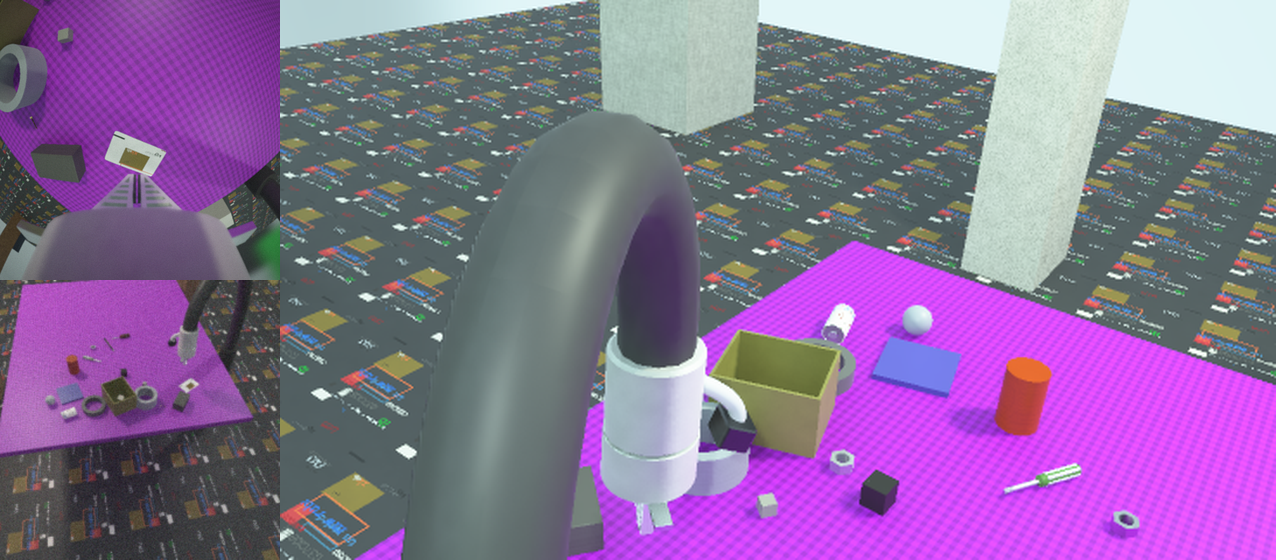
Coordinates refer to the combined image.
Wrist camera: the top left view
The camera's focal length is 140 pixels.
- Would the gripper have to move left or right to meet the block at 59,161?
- left
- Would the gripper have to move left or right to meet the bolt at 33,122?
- left
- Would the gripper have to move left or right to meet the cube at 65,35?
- left
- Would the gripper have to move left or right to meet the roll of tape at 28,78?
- left
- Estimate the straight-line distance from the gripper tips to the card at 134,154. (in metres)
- about 0.115 metres
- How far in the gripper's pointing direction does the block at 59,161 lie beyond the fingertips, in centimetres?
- about 7.4 centimetres
